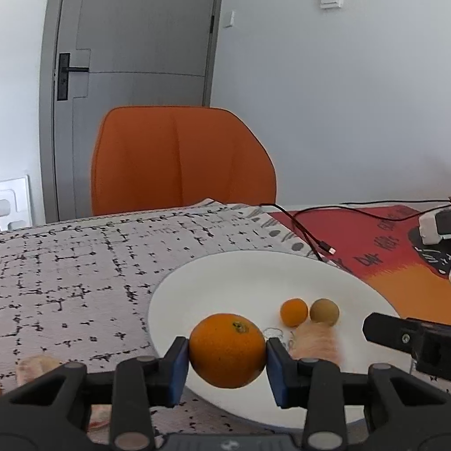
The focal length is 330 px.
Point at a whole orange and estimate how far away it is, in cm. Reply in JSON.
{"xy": [226, 345], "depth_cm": 13.1}
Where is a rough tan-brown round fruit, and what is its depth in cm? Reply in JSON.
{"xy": [324, 311], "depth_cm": 27.5}
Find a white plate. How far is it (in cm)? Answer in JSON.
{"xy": [248, 283], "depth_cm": 31.2}
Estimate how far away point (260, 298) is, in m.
0.31
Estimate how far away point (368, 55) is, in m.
0.77
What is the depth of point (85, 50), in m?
1.19
